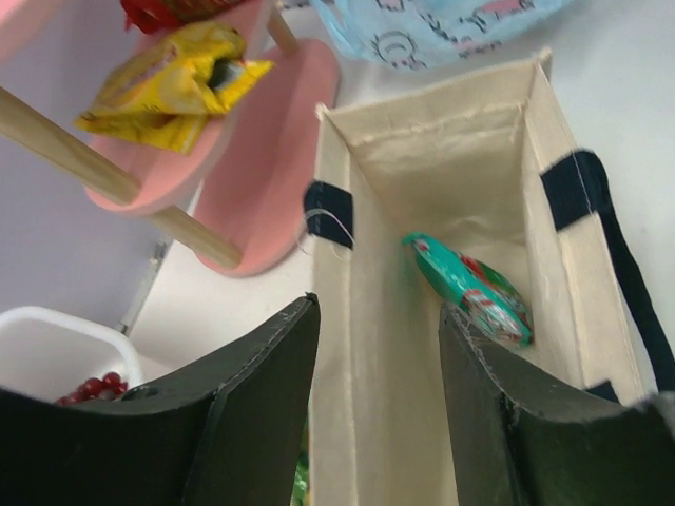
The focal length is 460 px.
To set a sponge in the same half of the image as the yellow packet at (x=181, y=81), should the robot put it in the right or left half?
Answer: Left
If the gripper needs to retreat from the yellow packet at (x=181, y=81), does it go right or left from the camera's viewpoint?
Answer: Right
